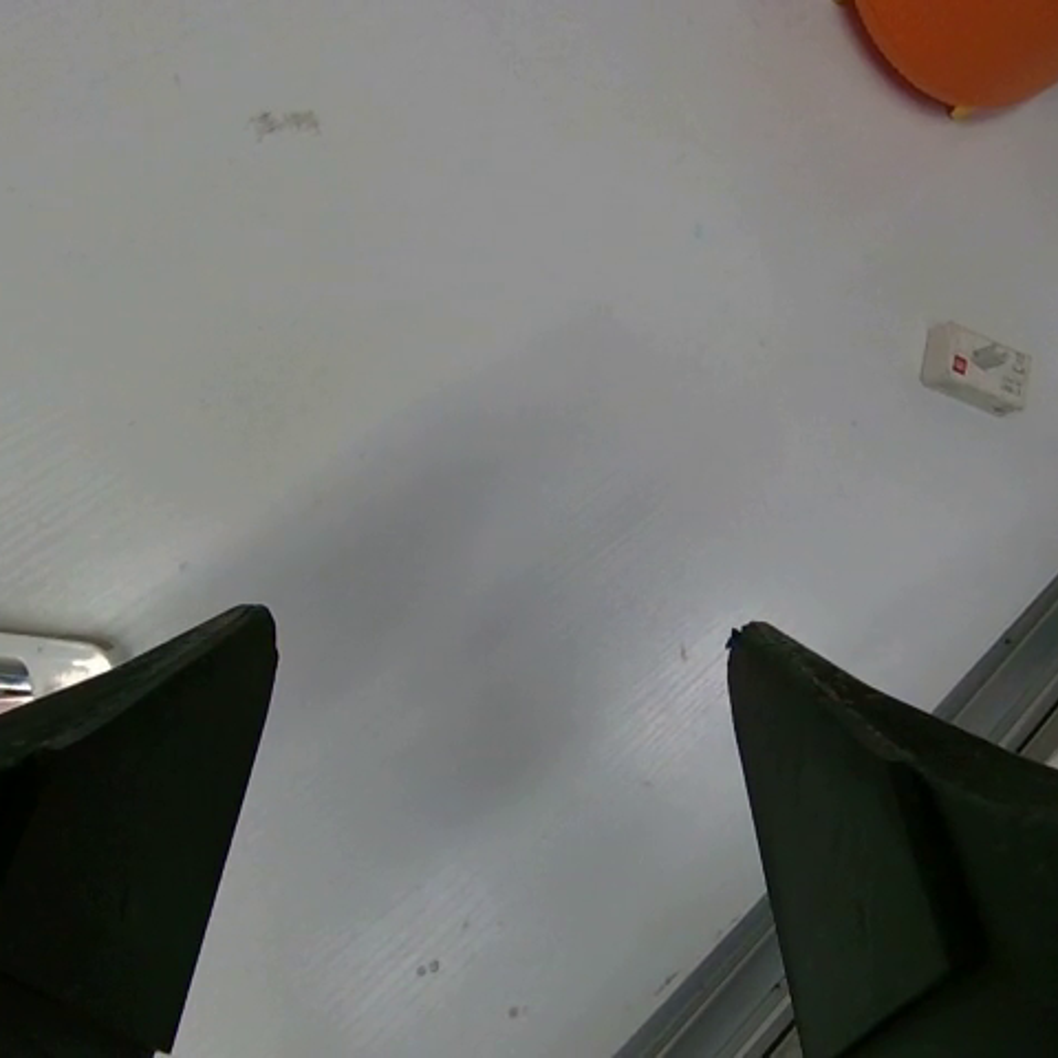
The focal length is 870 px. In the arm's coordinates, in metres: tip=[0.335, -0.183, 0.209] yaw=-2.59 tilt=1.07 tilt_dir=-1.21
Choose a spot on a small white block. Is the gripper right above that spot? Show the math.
Small white block: at (968, 369)
Where the gripper would land: (349, 651)
Error right in the image ≈ 0.298 m
Error up in the image ≈ 0.145 m
Image right, in the arm's axes = (cos(yaw), sin(yaw)) = (cos(-2.59), sin(-2.59)) = (-0.852, -0.524)
Image up, in the arm's axes = (-sin(yaw), cos(yaw)) = (0.524, -0.852)
Move = error right × image right + error up × image up = 0.298 × (-0.852, -0.524) + 0.145 × (0.524, -0.852) = (-0.178, -0.280) m
Goal = tip + move = (0.335, -0.183) + (-0.178, -0.280) = (0.157, -0.463) m
Distance to move = √((-0.178)² + (-0.280)²) = 0.332 m
Lined up (within 0.02 m)? 0.332 ≥ 0.02, so no
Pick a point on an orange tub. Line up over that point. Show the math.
Orange tub: at (968, 54)
Where the gripper would land: (349, 651)
Error right in the image ≈ 0.271 m
Error up in the image ≈ 0.286 m
Image right, in the arm's axes = (cos(yaw), sin(yaw)) = (cos(-2.59), sin(-2.59)) = (-0.852, -0.524)
Image up, in the arm's axes = (-sin(yaw), cos(yaw)) = (0.524, -0.852)
Move = error right × image right + error up × image up = 0.271 × (-0.852, -0.524) + 0.286 × (0.524, -0.852) = (-0.081, -0.386) m
Goal = tip + move = (0.335, -0.183) + (-0.081, -0.386) = (0.254, -0.569) m
Distance to move = √((-0.081)² + (-0.386)²) = 0.394 m
Lined up before moving (within 0.02 m)? 0.394 ≥ 0.02, so no
